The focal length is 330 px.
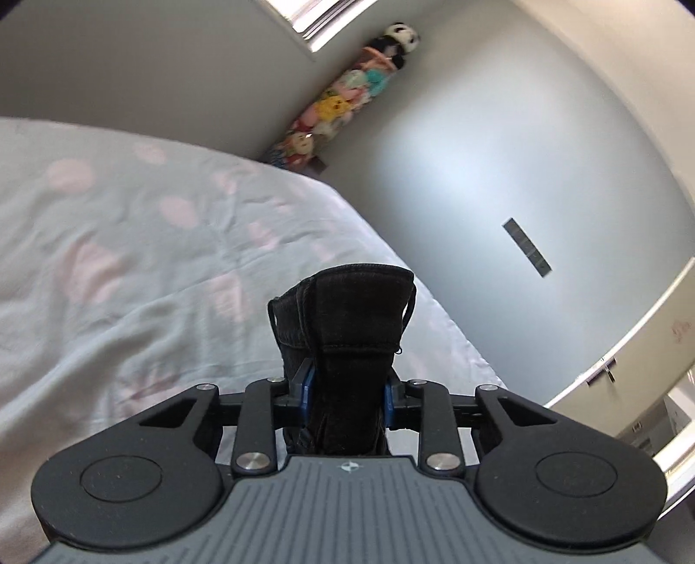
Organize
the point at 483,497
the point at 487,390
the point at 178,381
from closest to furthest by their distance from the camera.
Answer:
the point at 483,497, the point at 487,390, the point at 178,381

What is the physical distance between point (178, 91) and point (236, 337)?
4.473 ft

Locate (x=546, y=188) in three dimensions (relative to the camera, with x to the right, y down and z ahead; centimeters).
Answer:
(124.5, -64.3, 170.1)

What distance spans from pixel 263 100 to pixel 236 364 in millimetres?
1721

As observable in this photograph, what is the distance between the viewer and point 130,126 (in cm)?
104.9

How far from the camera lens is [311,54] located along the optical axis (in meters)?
1.45

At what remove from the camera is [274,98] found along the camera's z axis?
1587 mm

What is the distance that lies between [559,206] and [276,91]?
184.8cm

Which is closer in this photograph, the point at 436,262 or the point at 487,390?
the point at 487,390

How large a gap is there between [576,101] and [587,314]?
1.44 meters

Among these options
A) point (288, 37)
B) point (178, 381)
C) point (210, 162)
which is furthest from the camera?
point (288, 37)

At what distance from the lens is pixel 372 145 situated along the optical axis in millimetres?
1979

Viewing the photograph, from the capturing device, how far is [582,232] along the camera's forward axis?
5.489 ft

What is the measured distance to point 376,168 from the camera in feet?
6.57

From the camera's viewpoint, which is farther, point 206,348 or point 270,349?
point 270,349

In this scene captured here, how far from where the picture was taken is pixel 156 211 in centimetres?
34.7

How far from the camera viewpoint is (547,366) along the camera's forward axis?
1.87 metres

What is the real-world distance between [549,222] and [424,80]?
4.026 ft

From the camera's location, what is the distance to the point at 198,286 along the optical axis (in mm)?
333

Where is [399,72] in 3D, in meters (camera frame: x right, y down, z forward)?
(0.342, -1.469, 1.813)

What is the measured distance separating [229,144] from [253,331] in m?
1.69

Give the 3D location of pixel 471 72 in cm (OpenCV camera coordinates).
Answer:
(80.9, -143.9, 167.2)
